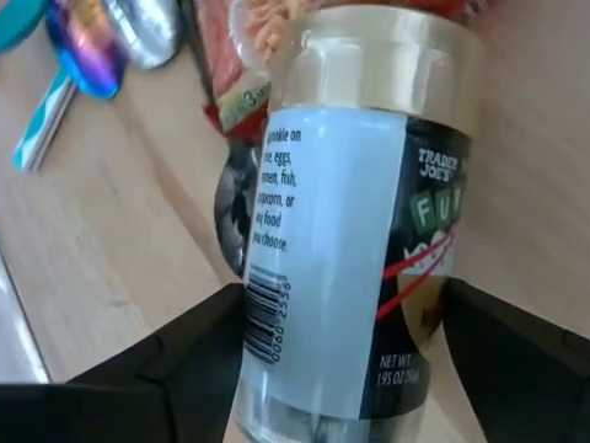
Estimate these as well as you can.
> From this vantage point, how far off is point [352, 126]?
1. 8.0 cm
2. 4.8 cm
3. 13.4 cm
1
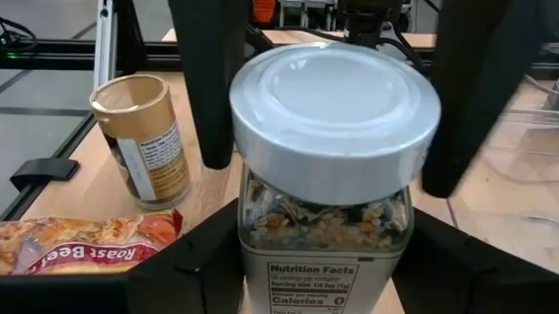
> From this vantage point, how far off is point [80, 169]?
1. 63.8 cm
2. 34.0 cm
2
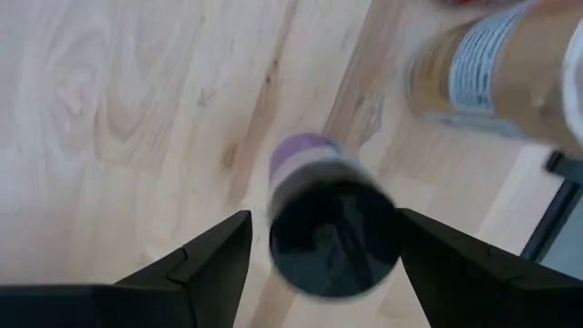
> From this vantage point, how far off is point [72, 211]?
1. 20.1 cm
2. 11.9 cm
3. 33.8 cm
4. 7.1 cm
1
